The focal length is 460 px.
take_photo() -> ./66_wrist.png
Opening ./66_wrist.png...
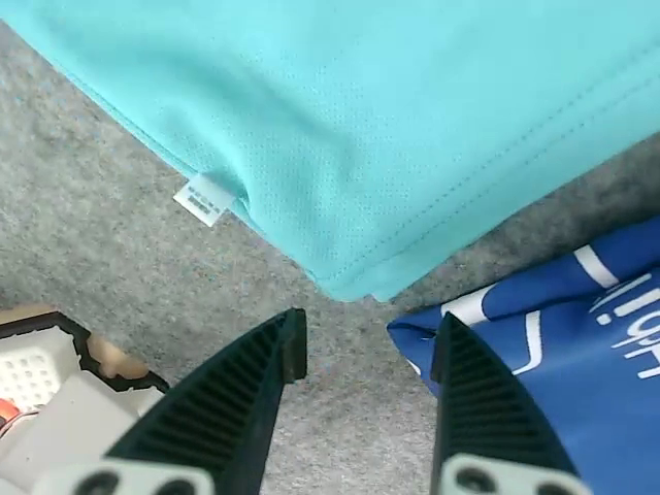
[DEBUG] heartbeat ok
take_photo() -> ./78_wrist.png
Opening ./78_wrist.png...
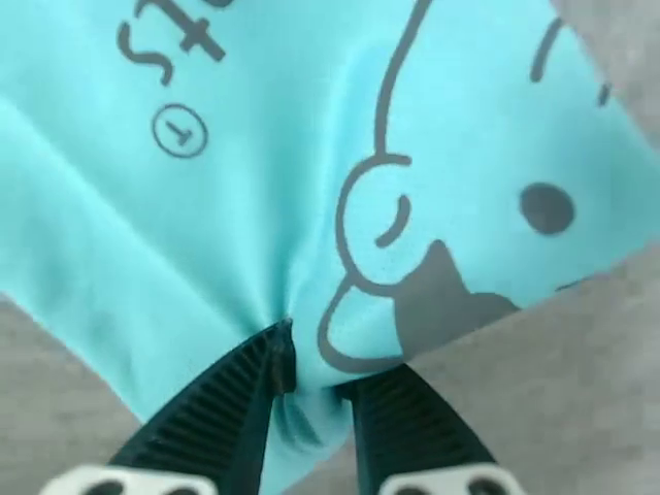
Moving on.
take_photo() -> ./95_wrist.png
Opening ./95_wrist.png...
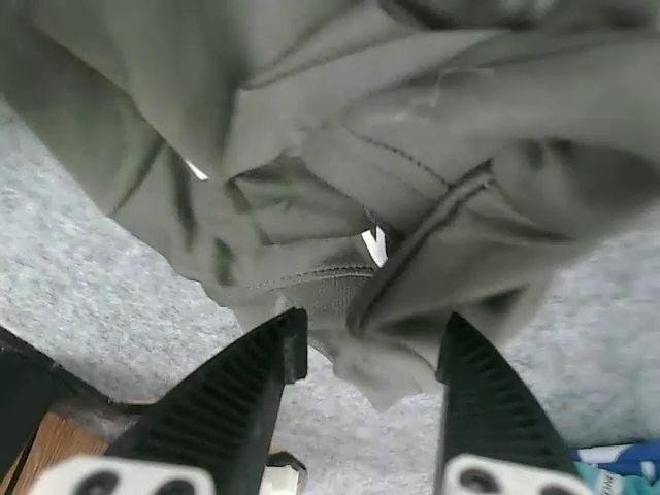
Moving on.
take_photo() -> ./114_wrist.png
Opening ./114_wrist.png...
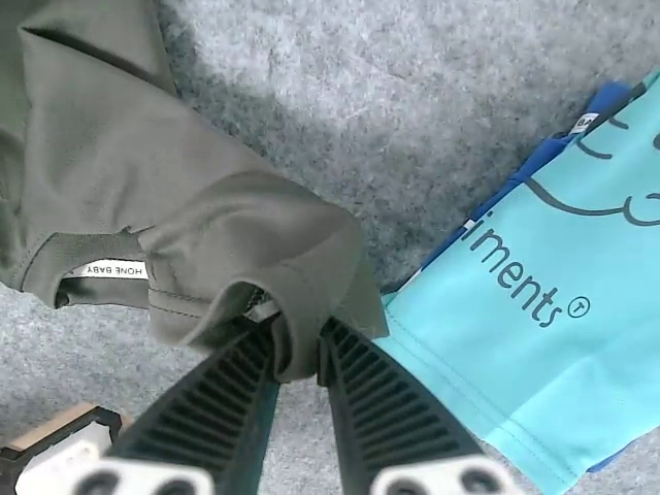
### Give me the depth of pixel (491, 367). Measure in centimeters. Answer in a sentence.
Its depth is about 22.2 cm.

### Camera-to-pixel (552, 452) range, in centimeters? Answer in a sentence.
Pixel (552, 452) sits about 23.4 cm away.

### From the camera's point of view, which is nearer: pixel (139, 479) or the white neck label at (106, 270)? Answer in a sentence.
That would be pixel (139, 479).

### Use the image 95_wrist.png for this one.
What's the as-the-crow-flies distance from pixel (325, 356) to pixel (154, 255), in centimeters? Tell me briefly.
Roughly 8.7 cm in a straight line.

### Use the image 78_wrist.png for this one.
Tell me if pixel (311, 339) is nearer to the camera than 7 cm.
nope

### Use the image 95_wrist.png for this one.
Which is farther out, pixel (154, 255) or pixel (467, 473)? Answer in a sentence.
Pixel (154, 255) is farther.

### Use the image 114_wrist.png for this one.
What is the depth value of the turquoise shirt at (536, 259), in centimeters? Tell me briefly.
20.9 cm, roughly.

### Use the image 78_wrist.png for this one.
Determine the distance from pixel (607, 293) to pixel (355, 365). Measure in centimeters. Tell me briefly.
roughly 9.6 cm

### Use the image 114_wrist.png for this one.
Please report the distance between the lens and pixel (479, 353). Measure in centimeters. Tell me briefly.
Somewhere near 21.8 cm.

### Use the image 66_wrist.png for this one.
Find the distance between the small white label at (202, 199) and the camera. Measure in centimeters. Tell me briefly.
16.3 cm or so.

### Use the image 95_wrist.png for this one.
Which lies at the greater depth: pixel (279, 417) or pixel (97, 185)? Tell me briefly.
Looks like pixel (279, 417).

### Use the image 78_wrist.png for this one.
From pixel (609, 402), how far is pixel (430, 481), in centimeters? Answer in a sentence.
I'd say 13.6 cm.

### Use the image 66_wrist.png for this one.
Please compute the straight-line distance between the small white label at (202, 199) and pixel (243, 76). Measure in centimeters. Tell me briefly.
About 4.5 cm.

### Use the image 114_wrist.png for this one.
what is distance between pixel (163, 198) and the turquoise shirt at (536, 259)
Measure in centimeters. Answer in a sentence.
I'd say 16.3 cm.

